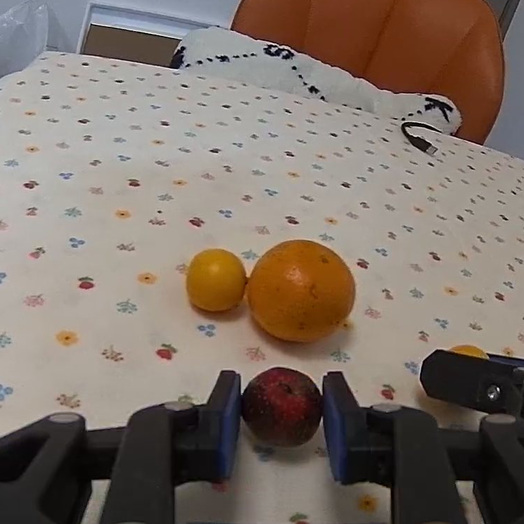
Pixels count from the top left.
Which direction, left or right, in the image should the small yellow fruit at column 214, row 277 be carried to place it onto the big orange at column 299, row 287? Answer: right
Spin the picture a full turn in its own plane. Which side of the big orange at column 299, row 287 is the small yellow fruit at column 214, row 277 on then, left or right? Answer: left
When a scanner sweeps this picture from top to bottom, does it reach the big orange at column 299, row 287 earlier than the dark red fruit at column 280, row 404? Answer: yes
